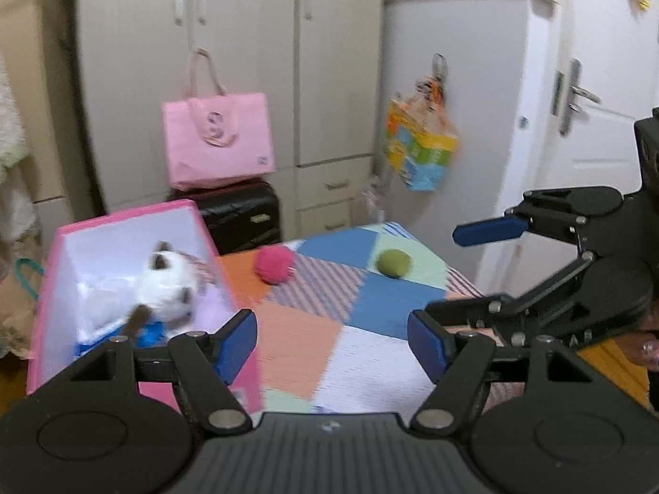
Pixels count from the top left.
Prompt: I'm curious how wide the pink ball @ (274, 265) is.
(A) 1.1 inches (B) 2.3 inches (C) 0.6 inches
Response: (B)

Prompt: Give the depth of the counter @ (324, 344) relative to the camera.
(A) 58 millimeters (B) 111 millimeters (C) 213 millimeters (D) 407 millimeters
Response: (D)

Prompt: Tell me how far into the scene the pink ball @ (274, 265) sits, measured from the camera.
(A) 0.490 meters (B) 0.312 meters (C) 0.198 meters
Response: (A)

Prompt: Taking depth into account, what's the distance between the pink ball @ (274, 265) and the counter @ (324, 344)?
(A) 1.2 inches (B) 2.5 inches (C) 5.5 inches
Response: (C)

